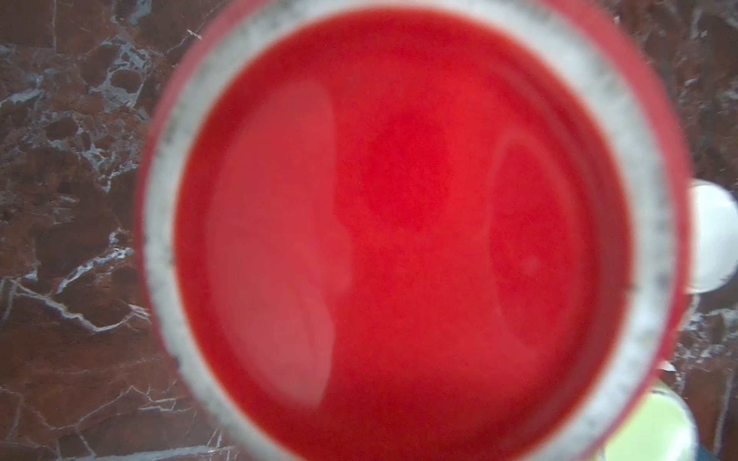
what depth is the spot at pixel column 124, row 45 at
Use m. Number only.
0.191

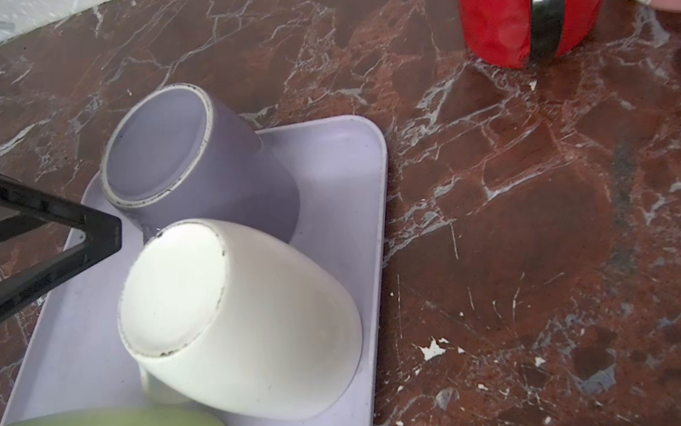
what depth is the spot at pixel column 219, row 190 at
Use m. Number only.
0.214

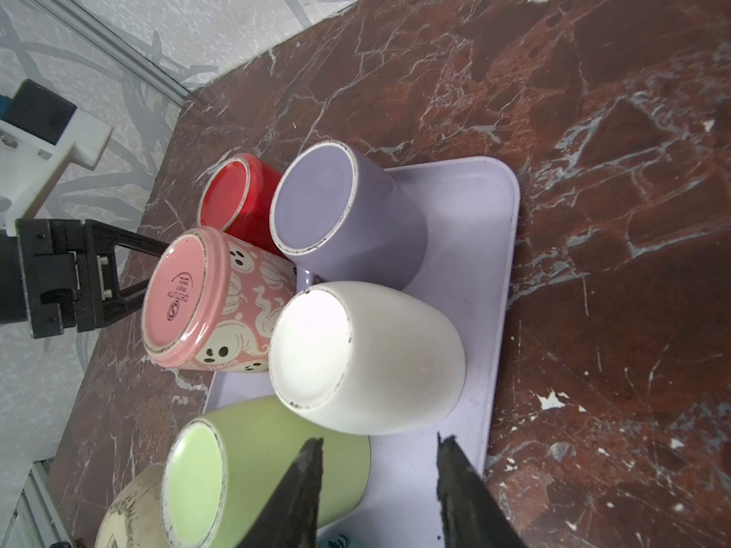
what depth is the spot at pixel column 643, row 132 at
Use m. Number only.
0.179

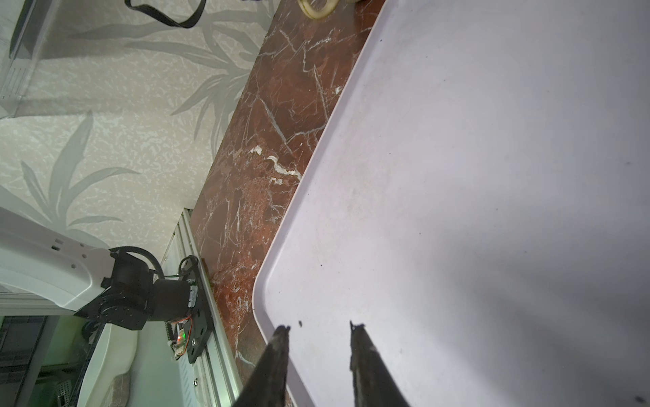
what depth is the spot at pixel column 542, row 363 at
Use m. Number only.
0.108

